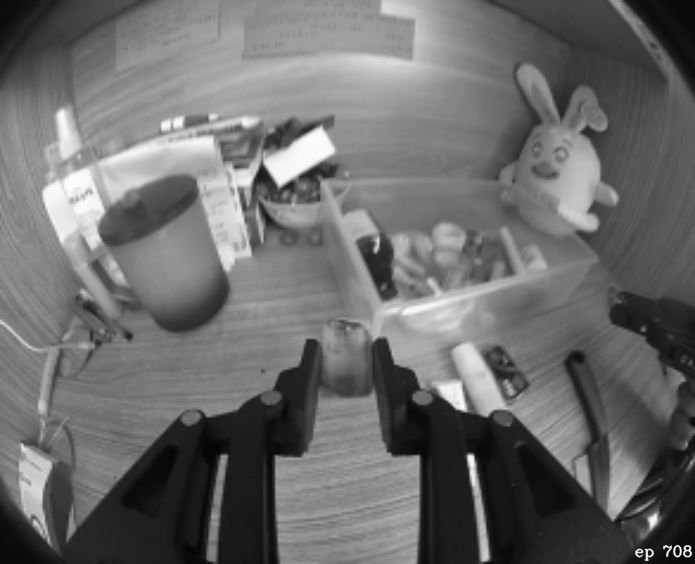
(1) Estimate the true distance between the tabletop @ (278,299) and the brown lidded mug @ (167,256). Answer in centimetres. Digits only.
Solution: 11.0
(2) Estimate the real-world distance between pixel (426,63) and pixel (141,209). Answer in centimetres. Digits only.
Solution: 36.0
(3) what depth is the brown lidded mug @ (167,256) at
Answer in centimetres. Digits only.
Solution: 15.4
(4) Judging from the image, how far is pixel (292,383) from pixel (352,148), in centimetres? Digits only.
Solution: 32.3
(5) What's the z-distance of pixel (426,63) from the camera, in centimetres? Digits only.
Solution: 25.3
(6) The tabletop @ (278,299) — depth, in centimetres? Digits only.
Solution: 23.9
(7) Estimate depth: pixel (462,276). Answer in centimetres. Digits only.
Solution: 20.3
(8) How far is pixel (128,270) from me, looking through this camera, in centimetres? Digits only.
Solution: 14.6
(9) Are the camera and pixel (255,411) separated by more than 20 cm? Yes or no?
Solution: No.
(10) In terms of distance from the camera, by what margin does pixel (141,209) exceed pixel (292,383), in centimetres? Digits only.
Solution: 5.6
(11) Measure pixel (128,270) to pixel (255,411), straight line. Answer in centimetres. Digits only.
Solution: 16.1
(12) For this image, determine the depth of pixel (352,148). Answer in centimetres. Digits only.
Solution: 32.7
